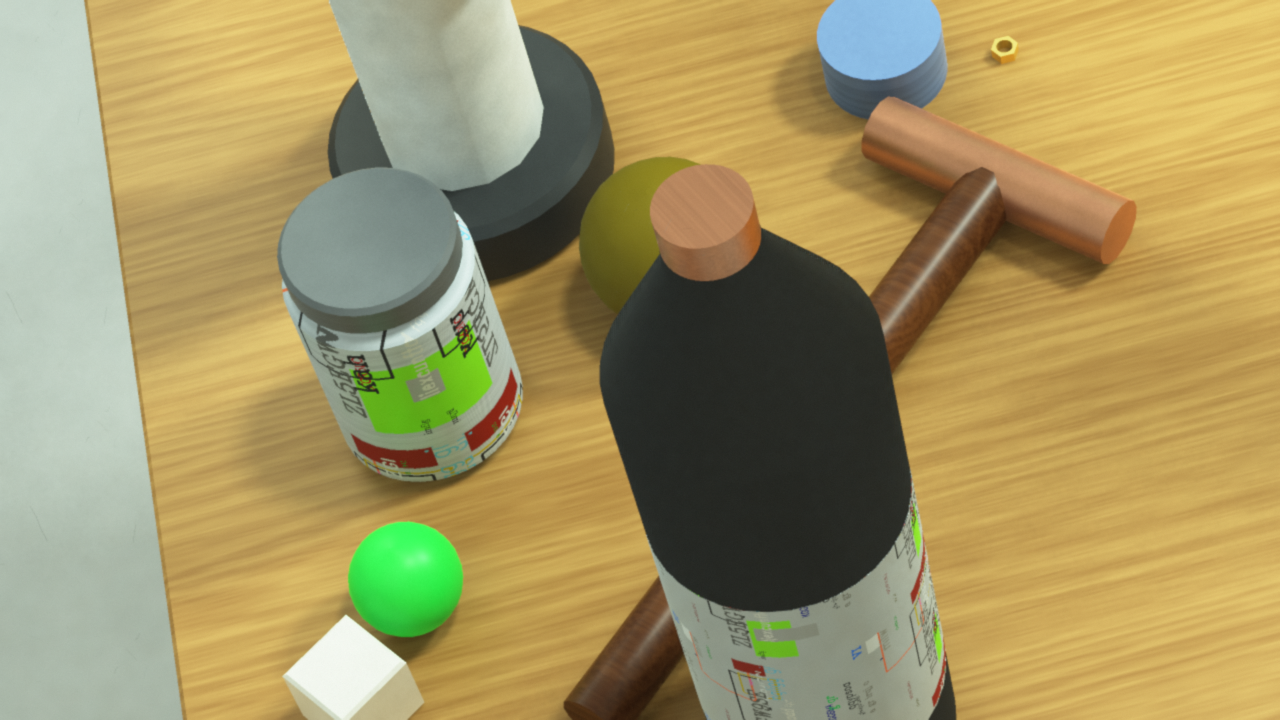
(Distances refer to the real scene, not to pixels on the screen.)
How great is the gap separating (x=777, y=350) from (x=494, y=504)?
1.075ft

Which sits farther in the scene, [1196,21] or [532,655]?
[1196,21]

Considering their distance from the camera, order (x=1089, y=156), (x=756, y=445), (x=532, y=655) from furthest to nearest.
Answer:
(x=1089, y=156)
(x=532, y=655)
(x=756, y=445)

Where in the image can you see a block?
(352, 678)

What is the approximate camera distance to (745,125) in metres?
1.378

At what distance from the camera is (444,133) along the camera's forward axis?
1310 mm

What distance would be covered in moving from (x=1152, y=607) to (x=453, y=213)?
0.955 ft

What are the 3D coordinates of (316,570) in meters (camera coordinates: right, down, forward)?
(-0.124, 0.081, 1.291)

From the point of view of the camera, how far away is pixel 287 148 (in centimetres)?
141.2

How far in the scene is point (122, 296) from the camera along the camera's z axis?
2528mm

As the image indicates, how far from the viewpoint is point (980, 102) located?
1.364 m

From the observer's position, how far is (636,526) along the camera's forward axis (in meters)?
1.278

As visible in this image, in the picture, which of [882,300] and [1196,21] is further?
[1196,21]

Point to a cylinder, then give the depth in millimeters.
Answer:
[881, 53], 1353 millimeters

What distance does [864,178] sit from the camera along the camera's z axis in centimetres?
135.2

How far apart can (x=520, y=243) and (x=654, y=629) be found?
19.1 cm

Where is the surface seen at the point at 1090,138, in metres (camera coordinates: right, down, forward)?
(0.179, -0.088, 1.344)

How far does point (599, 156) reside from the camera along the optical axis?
1.349 meters

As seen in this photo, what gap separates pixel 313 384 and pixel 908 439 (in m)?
0.240
